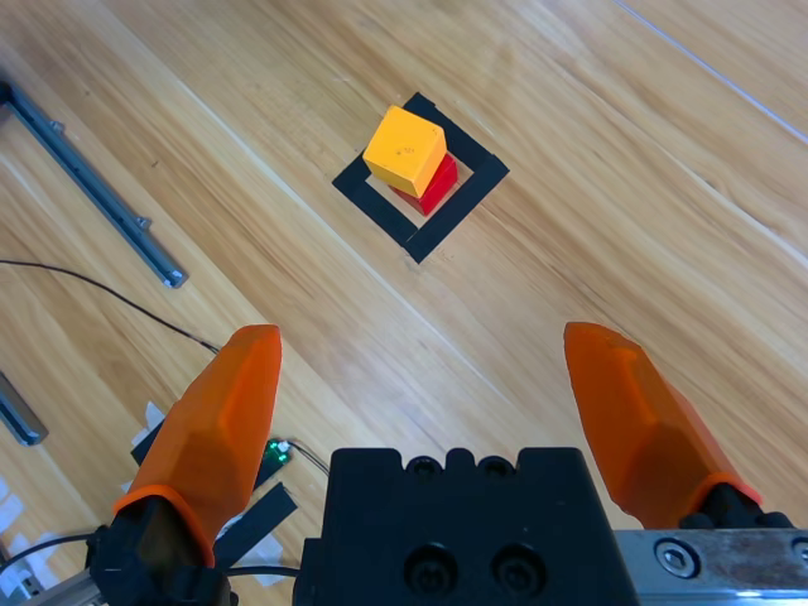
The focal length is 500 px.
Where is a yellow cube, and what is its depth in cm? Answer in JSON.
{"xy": [405, 152], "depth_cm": 31.8}
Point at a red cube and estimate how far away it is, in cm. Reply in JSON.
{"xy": [445, 179], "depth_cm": 36.7}
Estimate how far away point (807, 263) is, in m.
0.34
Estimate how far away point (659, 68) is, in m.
0.37
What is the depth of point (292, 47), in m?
0.43
